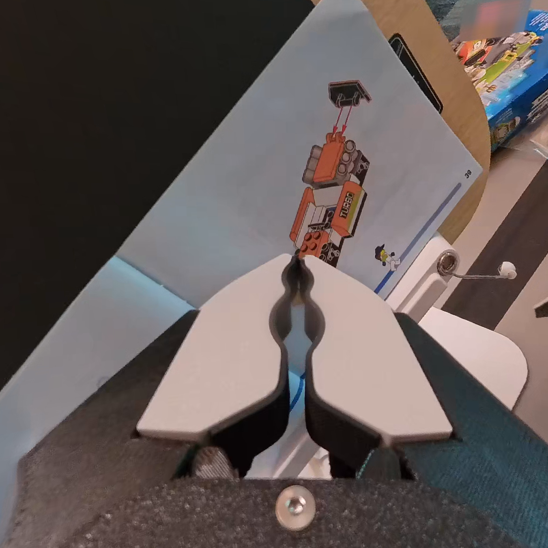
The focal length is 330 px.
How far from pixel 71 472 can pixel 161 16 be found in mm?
131

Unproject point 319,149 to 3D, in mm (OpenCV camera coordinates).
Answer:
(20, -52, 134)

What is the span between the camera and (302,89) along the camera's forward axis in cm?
12.9

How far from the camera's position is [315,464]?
0.995 feet

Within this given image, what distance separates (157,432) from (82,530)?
18 millimetres

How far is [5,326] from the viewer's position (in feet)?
0.40

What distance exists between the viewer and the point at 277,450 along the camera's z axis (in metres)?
0.15

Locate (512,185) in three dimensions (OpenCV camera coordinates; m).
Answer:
(0.245, -0.091, 0.313)

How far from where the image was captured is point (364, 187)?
14.2 centimetres

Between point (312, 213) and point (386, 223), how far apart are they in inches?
1.44

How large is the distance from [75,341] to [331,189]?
115 millimetres

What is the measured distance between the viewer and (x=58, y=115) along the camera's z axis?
0.370 ft

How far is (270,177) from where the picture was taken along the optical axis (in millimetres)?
132

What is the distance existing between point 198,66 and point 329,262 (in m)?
0.09

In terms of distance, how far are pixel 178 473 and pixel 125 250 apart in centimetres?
8.8

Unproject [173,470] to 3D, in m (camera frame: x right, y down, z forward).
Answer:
(-0.017, 0.034, 0.058)

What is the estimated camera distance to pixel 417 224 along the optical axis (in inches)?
5.95

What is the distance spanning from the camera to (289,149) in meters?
0.13
